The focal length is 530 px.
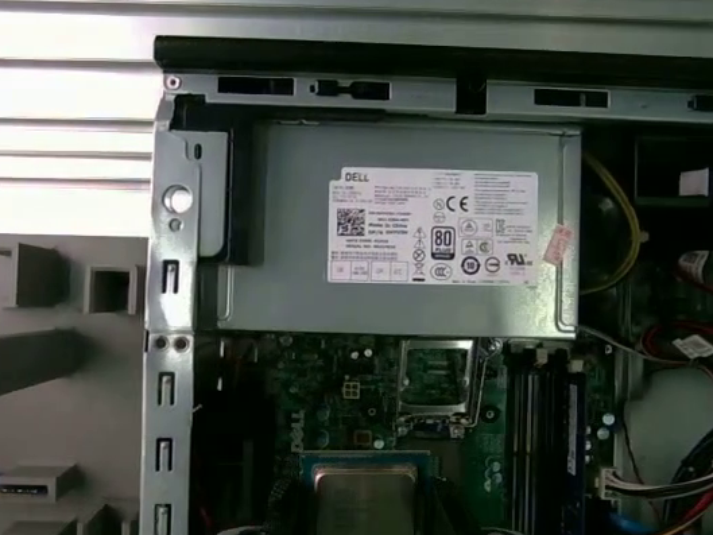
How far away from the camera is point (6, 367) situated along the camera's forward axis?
258 millimetres

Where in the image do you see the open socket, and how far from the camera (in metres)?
(437,379), 0.335 metres

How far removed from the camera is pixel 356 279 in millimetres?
195

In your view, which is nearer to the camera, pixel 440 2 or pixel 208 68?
pixel 208 68

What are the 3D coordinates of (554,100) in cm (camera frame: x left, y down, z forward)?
(-7.0, -5.9, 19.3)

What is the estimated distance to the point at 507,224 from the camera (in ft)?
0.66

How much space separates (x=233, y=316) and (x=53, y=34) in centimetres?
28.5

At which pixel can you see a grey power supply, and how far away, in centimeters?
(396, 229), 19.7 centimeters

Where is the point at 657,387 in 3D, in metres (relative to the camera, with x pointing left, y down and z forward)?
(-0.200, 0.080, 0.356)

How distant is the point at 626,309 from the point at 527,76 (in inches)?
8.59

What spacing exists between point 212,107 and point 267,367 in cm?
18.7

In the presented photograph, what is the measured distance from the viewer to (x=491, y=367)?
33.8 cm

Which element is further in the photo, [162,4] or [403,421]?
[162,4]

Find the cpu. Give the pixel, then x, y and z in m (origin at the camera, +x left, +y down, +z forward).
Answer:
(363, 518), at (-0.002, 0.070, 0.145)

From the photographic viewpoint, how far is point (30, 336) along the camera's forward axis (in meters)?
0.29

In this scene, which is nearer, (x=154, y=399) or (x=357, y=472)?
(x=357, y=472)

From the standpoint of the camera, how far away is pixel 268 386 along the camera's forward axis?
1.084ft

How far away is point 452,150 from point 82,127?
0.27 m

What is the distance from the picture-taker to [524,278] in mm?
199

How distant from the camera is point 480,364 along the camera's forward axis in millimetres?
336

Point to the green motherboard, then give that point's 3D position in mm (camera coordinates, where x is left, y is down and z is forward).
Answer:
(349, 396), at (4, 80, 328)
